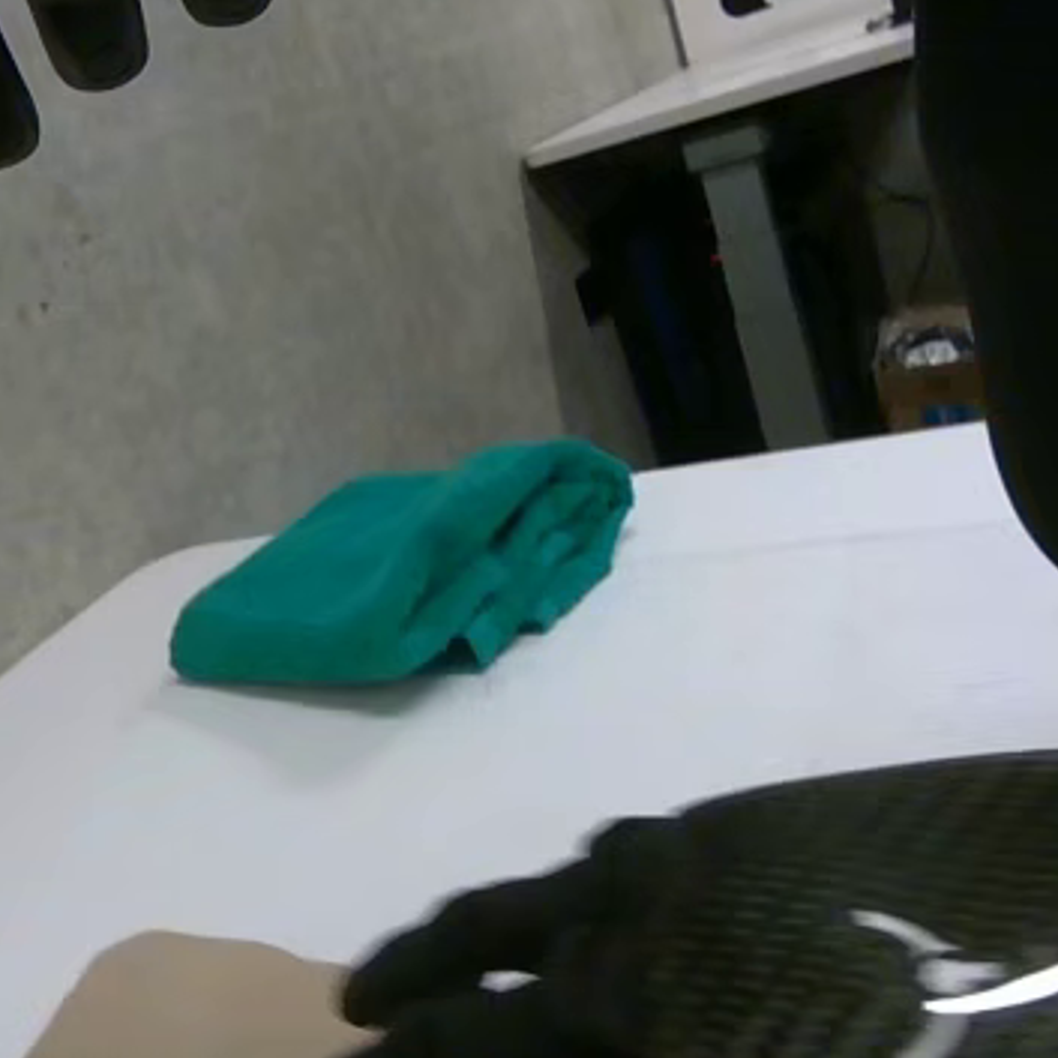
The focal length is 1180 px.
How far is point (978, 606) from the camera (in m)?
0.47
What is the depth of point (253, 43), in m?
1.16
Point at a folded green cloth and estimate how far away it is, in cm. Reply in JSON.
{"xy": [421, 573], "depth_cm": 53.5}
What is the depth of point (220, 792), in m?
0.52
